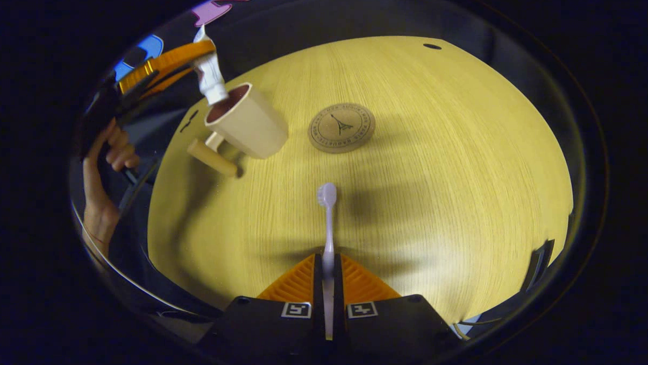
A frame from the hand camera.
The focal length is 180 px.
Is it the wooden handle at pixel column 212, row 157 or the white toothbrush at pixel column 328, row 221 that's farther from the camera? the wooden handle
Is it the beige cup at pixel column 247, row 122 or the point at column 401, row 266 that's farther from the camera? the beige cup at pixel column 247, row 122
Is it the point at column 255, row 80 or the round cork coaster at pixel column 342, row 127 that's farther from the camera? the point at column 255, row 80
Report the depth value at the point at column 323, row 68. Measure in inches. 11.6 in
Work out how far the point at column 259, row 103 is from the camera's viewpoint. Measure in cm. 18.2 cm
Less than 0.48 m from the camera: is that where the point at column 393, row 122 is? yes
